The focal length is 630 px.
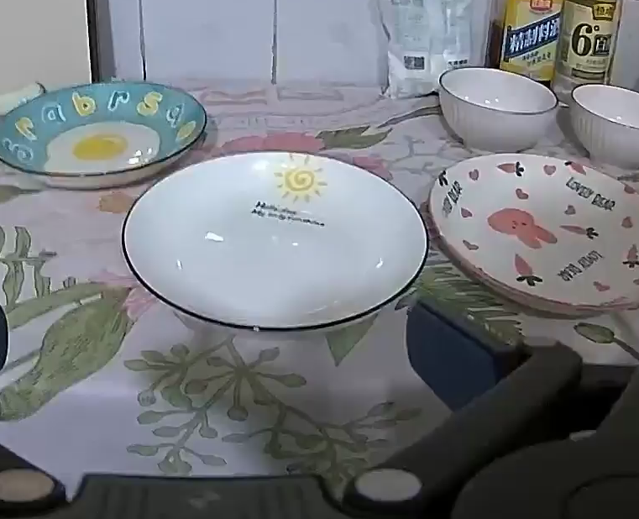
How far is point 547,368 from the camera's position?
0.309ft

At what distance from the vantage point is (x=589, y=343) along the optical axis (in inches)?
15.17

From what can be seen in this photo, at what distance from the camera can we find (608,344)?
0.385 meters

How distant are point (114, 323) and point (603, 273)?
342mm

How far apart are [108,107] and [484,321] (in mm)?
423

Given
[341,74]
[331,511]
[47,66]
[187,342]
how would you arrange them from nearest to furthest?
[331,511], [187,342], [47,66], [341,74]

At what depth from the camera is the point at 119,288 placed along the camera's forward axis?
403 millimetres

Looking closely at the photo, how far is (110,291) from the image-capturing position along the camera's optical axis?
40.0cm

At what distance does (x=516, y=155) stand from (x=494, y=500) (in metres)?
0.494

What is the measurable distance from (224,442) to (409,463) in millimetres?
273

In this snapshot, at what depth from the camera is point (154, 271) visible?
386 mm

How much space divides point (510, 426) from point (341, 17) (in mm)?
661

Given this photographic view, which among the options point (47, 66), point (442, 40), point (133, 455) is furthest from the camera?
point (442, 40)

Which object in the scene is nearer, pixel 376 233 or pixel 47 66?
pixel 376 233

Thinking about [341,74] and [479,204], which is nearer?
[479,204]

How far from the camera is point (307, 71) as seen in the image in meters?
0.708

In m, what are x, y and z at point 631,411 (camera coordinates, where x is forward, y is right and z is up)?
(0.078, 0.044, -0.022)

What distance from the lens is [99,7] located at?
627 millimetres

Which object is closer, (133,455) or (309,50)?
(133,455)

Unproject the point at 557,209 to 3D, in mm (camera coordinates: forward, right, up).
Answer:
(501, 201, 35)

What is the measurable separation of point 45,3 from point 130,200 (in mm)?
264

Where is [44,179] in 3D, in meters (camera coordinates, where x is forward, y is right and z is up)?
(0.483, -0.227, 0.063)

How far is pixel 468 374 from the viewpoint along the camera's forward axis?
0.119 meters
